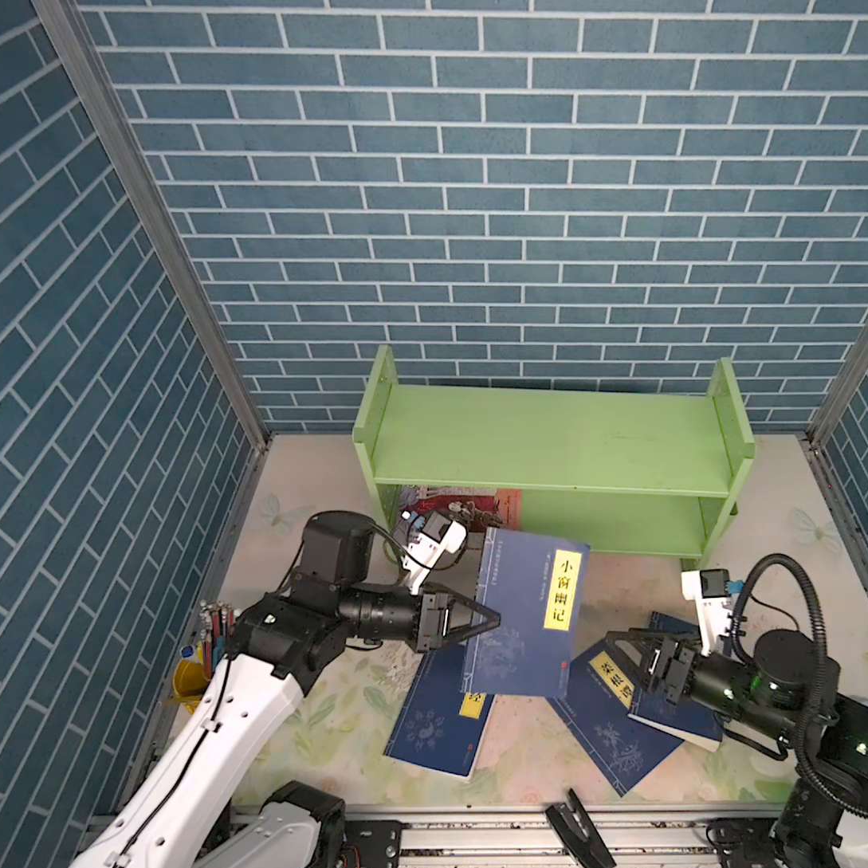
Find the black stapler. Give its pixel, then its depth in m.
(575, 827), 0.760 m
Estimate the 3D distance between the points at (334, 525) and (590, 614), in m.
0.529
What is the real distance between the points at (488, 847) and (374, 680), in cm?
28.8
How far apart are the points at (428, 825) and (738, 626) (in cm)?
49.4
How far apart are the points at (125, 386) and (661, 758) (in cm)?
93.9
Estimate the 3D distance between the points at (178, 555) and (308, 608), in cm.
57.0
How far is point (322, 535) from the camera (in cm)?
55.3
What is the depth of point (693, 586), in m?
0.641
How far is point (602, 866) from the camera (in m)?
0.722
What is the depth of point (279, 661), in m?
0.494
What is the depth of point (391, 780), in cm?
81.7
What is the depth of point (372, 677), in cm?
90.7
